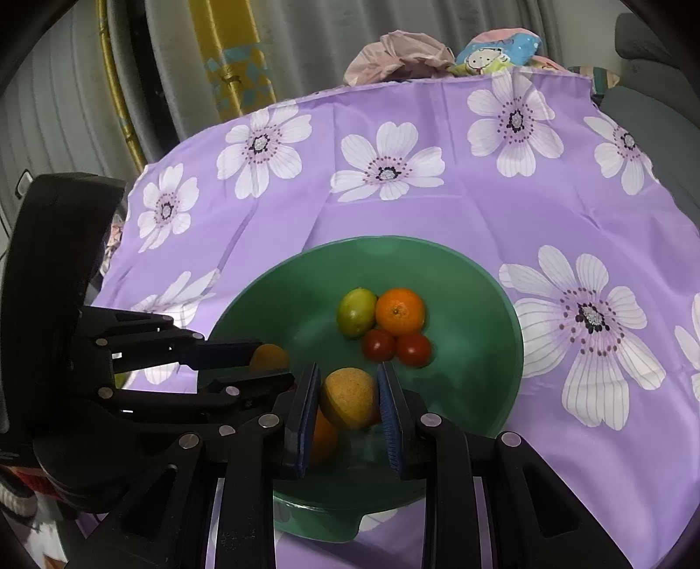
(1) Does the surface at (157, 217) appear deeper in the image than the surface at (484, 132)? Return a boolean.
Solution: True
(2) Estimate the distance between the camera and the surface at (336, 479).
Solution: ~0.148 m.
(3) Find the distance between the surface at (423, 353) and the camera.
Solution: ~0.199 m.
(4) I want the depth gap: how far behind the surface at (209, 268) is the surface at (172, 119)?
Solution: ~0.336 m.
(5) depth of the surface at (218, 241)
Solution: ~0.467 m.
